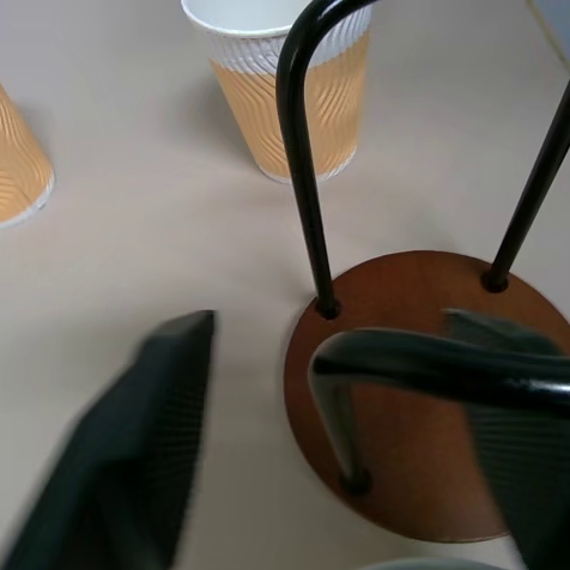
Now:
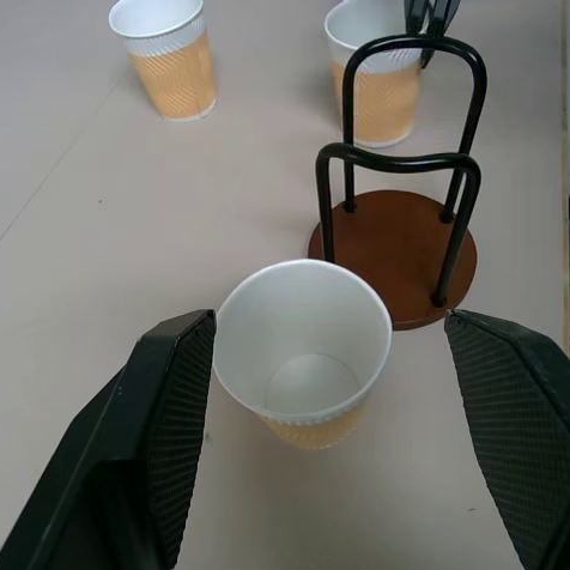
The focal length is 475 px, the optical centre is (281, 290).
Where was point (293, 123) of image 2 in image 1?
[184, 180]
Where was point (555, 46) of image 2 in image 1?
out of view
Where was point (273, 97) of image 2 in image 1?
[140, 147]
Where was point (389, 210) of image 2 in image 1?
[395, 290]
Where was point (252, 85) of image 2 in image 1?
[102, 137]
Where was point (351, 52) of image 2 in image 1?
[251, 42]
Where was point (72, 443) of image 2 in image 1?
on the gripper
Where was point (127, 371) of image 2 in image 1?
on the gripper
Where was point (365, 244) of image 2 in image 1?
hidden
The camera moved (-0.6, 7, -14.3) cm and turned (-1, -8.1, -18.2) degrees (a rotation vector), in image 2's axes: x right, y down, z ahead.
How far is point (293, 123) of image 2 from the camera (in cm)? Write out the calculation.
In image 1: (184, 180)
Lens distortion: small
Corrected for the turn = (184, 180) rotated by (1, 8.1, 18.2) degrees = (291, 159)
Parallax in y = 159 - 123 = 36 px
Pixels from centre = 159 - 290 = -131 px
Depth = (focal length × move down - pixels from centre × move ahead) / parallax = (475 × 7 - (-131) × (-14.3)) / 36 = (3325 - 1873.3) / 36 = 1451.7 / 36 = 40.3 cm
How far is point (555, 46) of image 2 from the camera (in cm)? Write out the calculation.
In image 1: out of view, so can't triangulate
Estimated depth ≈ 40.1 cm
